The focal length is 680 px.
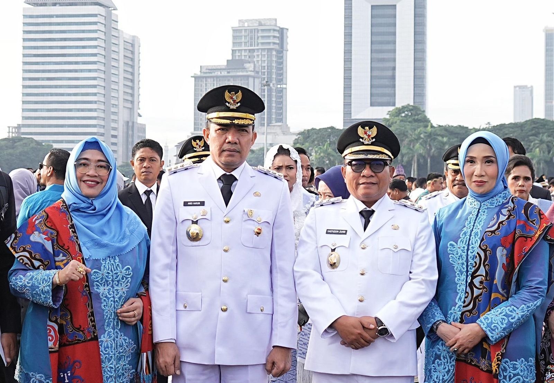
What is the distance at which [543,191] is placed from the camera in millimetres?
5555

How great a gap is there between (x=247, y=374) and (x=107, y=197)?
3.40 feet

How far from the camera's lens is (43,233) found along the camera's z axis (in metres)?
2.99

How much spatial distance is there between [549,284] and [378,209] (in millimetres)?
893

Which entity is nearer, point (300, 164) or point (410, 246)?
point (410, 246)

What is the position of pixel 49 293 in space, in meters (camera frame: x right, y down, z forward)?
(-0.95, 0.43, 2.86)

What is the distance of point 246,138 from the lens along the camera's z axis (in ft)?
10.4

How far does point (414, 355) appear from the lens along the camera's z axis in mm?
3119

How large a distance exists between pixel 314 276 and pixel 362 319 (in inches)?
11.4

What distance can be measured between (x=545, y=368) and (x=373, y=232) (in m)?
1.07

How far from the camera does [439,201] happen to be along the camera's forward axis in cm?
510

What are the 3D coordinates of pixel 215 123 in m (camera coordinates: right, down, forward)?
(-0.29, -0.31, 3.17)

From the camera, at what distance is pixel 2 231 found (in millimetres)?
3330

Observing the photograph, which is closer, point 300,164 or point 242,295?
point 242,295

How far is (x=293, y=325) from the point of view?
3.07m

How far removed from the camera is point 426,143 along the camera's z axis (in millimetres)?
57500

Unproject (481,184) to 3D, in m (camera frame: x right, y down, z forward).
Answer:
(0.96, -0.03, 3.20)

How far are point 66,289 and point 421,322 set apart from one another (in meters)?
1.64

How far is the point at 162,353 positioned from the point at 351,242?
99cm

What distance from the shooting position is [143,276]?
10.5ft

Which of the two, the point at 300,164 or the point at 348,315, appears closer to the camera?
the point at 348,315
